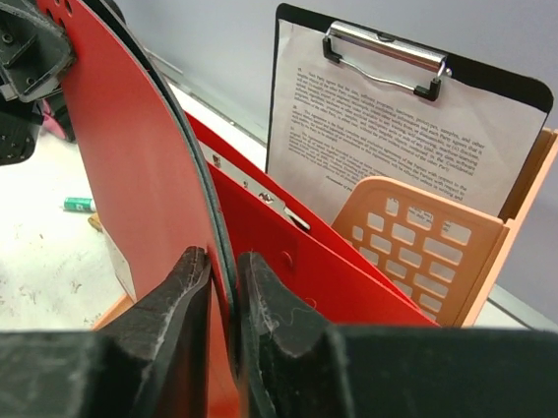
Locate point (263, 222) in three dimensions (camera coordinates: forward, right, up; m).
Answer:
(0.195, -0.008, -0.006)

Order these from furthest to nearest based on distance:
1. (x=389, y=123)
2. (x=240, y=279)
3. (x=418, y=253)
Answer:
(x=389, y=123)
(x=418, y=253)
(x=240, y=279)

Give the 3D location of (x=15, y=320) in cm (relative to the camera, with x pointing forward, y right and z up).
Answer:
(51.4, -34.0, -14.4)

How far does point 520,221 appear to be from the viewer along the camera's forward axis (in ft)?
0.750

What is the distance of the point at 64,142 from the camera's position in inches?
29.43

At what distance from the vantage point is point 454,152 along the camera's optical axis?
0.987 ft

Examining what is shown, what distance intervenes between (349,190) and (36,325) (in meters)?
0.420

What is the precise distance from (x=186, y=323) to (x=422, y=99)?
26.3 cm

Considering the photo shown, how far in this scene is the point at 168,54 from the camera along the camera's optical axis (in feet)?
2.711

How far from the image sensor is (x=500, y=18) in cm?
35.2

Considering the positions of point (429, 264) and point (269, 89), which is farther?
point (269, 89)

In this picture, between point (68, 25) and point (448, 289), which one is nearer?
point (68, 25)

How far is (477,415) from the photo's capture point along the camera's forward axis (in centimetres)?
3.1

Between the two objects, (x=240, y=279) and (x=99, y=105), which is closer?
(x=240, y=279)

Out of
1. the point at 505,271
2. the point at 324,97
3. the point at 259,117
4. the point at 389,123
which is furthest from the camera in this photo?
the point at 259,117

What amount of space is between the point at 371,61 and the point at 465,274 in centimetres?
15.8

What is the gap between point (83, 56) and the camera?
0.208m

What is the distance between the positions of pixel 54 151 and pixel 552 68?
28.43 inches

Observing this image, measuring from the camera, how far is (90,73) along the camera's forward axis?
0.207 m

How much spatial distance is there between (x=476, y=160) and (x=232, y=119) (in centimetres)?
51.7

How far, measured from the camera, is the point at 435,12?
0.387m

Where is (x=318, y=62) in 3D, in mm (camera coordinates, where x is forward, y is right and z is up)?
(346, 31, 117)

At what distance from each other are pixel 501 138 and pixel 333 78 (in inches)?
5.14
